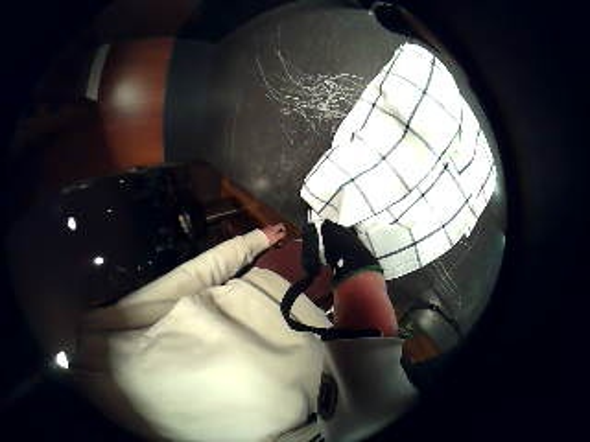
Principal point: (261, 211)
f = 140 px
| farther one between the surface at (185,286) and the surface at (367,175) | The surface at (185,286). |
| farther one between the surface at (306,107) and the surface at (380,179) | The surface at (306,107). |
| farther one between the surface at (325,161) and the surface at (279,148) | The surface at (279,148). |
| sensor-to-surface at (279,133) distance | 30.4 cm. |
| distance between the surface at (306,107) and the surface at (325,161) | 13.1 cm. |
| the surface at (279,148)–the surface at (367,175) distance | 21.3 cm. |
